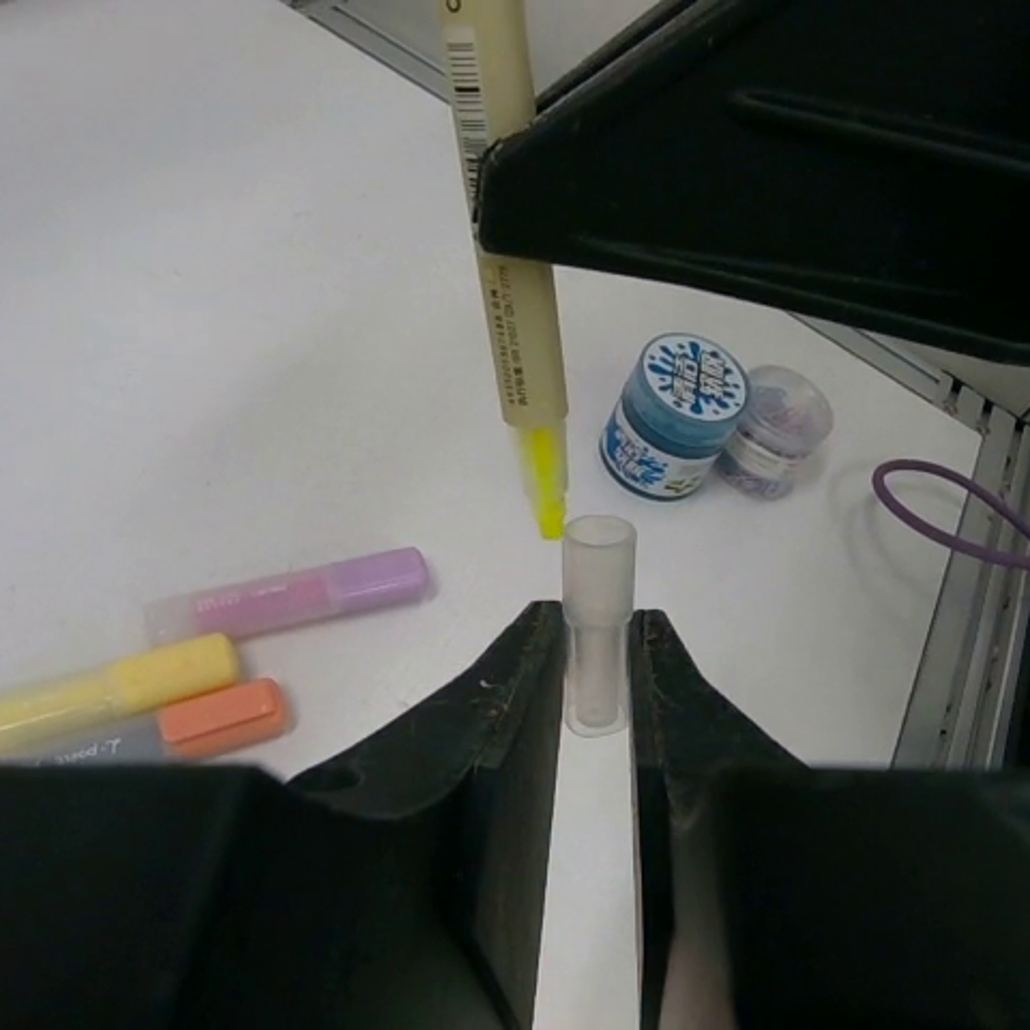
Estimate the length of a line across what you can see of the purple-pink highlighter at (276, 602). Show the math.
Physical size ≈ 11.7 cm
Opposite edges: (146, 630), (428, 571)
Apparent size = √((428 - 146)² + (630 - 571)²) = 288 px
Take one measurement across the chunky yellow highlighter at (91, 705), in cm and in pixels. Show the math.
Physical size ≈ 2.1 cm
Opposite edges: (82, 673), (97, 725)
Apparent size = √((97 - 82)² + (725 - 673)²) = 54 px
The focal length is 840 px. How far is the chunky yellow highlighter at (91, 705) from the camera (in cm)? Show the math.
Distance from the camera = focal length × physical size / apparent size = 840 × 2.1 / 54 = 32.7 cm
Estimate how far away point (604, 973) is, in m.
0.335
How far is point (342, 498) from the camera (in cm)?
41.3
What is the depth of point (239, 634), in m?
0.353
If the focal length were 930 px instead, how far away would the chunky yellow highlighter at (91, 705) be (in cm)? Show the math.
Distance from the camera = focal length × physical size / apparent size = 930 × 2.1 / 54 = 36.2 cm
